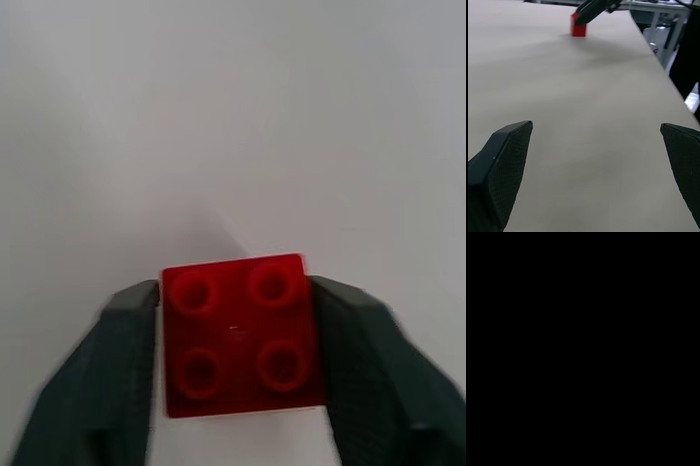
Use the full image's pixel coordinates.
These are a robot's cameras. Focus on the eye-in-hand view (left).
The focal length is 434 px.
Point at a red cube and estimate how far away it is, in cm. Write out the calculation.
Pixel: (238, 334)
Edge pixels: (164, 343), (316, 328)
Apparent size = √((316 - 164)² + (343 - 328)²) = 153 px
True size ≈ 3.1 cm
Depth = focal length × true size / apparent size = 434 × 3.1 / 153 = 8.8 cm
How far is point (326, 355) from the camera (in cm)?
8.2
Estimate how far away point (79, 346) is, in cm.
6.8
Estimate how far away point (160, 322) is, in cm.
9.8
